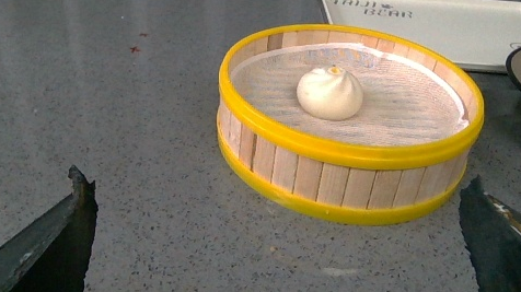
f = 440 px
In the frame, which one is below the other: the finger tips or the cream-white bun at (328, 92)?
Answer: The finger tips.
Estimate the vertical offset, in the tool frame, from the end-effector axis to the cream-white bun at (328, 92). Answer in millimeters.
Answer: Down: 101 mm.
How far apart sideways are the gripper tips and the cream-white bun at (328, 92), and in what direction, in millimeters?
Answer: Right: 71 mm.
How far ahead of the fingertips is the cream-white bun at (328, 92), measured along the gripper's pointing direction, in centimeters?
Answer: 24.9 cm.
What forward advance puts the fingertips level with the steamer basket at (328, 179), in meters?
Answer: 0.156 m.
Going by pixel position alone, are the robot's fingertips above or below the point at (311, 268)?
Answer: Above.
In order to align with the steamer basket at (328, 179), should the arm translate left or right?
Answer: Right.
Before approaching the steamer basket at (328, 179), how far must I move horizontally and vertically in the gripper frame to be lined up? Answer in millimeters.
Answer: Right: 55 mm / down: 120 mm.
